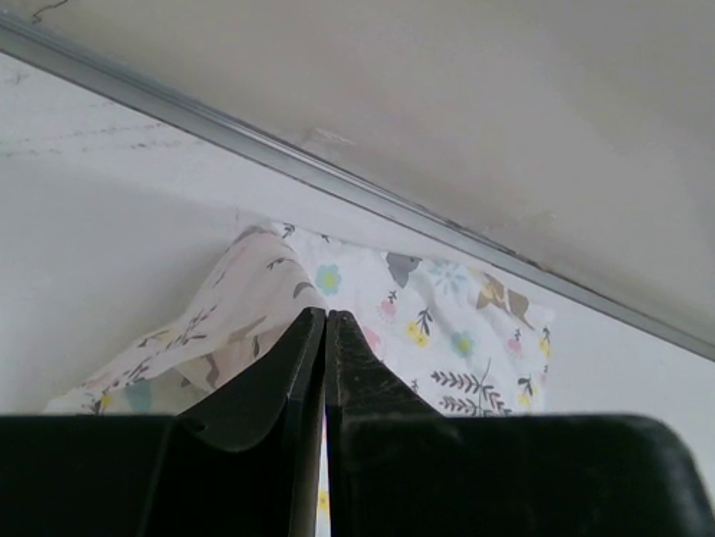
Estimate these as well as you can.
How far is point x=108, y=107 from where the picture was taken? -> 45.6 cm
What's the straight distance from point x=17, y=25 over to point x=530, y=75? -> 41.9 cm
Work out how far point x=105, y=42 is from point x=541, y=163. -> 40.7 cm
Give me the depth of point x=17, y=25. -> 44.3 cm
